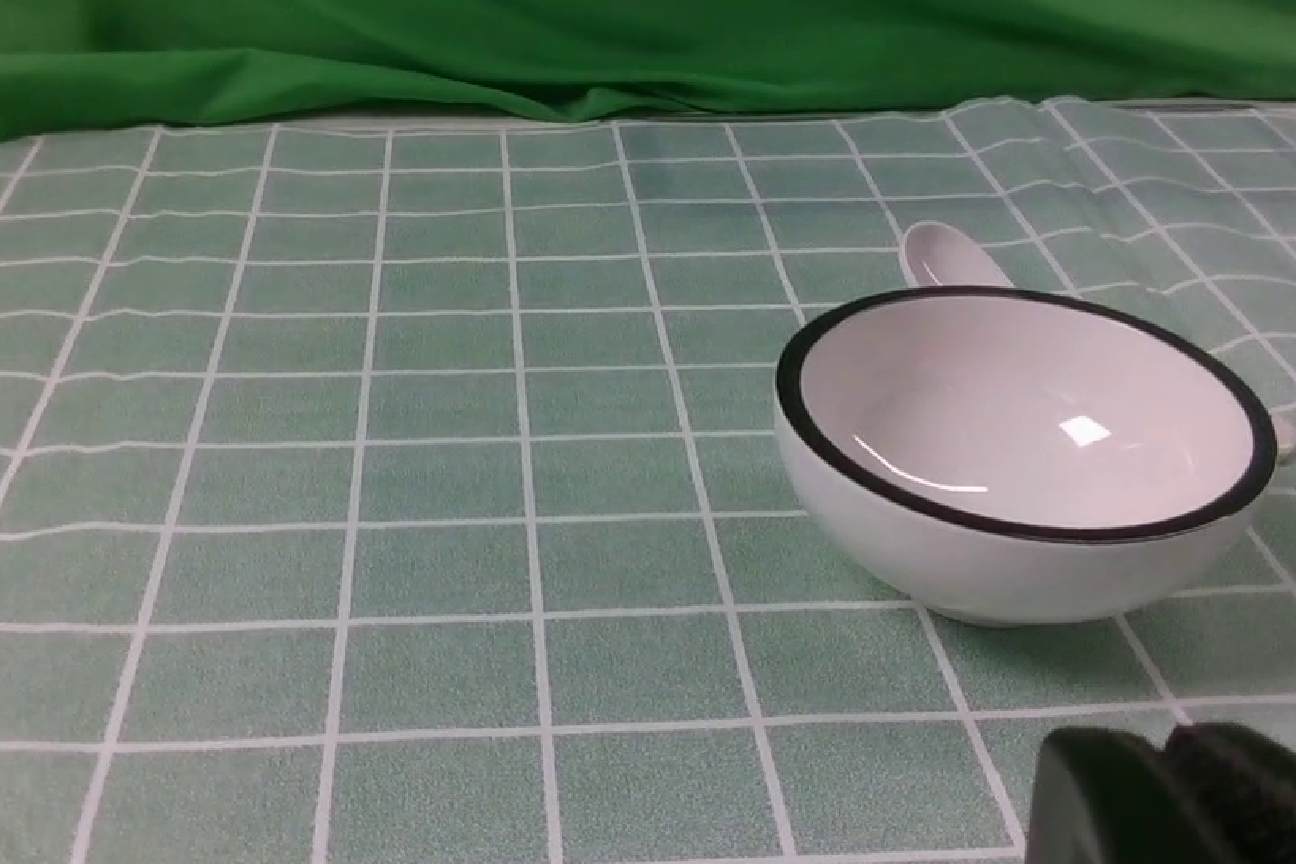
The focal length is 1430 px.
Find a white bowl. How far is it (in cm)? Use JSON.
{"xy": [1021, 456], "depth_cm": 36.7}
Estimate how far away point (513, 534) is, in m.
0.38
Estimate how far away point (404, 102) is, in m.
0.63
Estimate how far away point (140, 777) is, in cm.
30.4
